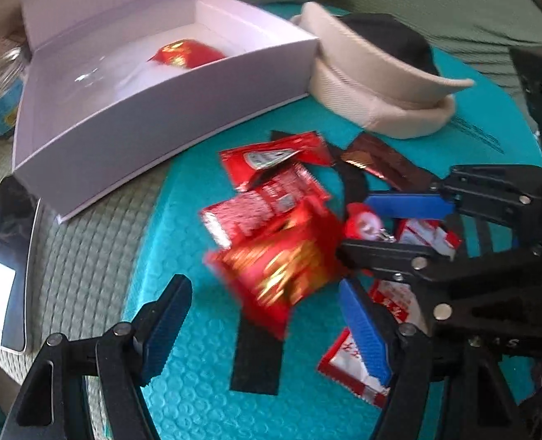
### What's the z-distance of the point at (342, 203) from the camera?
approx. 16.6 cm

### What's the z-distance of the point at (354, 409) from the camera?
approx. 10.7 cm

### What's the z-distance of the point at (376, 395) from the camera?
approx. 10.9 cm

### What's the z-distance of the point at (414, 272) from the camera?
approx. 9.5 cm

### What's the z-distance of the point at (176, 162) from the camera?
approx. 16.1 cm

